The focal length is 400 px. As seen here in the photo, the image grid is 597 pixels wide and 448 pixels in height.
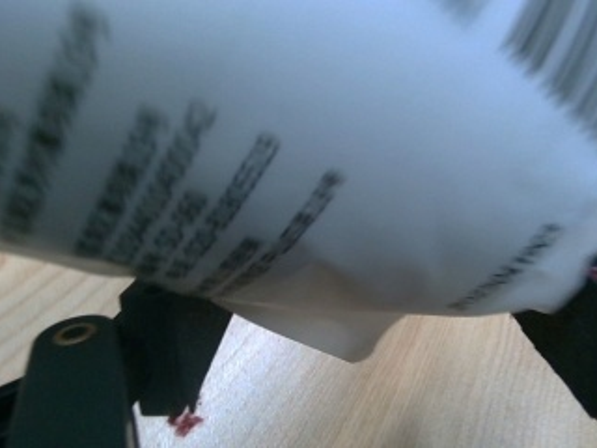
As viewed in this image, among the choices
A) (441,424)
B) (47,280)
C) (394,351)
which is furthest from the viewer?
(47,280)

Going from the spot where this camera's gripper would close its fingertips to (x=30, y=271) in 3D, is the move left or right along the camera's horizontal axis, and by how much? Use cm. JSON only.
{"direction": "left", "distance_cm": 13.0}

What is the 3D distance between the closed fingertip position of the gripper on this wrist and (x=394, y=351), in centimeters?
6.1

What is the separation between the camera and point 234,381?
0.141 metres

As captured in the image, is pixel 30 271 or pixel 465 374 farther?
pixel 30 271

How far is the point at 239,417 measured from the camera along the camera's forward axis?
0.431 ft

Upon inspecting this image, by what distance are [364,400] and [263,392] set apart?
3.5 cm

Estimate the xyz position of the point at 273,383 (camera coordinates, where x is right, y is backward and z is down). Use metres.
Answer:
(-0.008, -0.140, 0.055)

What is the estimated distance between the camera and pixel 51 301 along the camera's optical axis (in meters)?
0.165

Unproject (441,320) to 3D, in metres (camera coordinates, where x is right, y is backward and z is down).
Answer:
(0.060, -0.163, 0.040)

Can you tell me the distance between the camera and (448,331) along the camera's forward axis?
0.520 ft

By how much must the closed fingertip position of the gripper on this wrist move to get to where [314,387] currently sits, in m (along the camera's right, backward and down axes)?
(-0.014, -0.029, 0.051)

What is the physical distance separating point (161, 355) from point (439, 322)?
0.400 ft

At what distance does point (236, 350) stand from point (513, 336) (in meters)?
0.111

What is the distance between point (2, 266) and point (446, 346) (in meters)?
0.186

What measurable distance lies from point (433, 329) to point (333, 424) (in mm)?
57

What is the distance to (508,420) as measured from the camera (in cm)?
13.1

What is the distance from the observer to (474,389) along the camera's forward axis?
14.0 cm

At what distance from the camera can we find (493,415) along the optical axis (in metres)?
0.132

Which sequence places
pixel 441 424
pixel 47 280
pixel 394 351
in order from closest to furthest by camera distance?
1. pixel 441 424
2. pixel 394 351
3. pixel 47 280

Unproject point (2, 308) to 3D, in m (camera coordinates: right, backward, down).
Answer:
(-0.112, -0.162, 0.032)

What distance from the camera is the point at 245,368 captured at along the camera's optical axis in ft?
0.473

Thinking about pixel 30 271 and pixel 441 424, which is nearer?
pixel 441 424

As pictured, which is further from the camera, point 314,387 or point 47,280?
point 47,280

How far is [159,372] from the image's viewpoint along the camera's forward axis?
7.5 cm

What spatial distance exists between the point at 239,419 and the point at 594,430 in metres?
0.121
